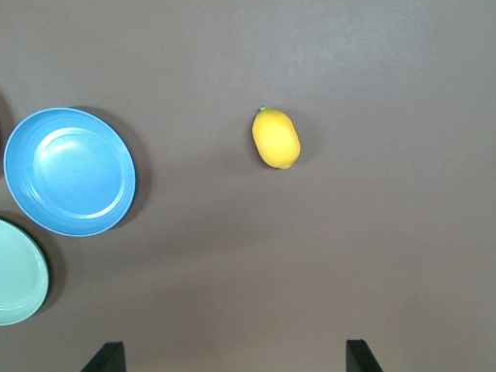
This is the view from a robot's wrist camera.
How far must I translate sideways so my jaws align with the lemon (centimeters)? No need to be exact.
3 cm to the right.
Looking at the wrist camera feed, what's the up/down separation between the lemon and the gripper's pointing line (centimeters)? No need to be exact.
12 cm up.
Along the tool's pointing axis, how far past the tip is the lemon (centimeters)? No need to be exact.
37 cm.
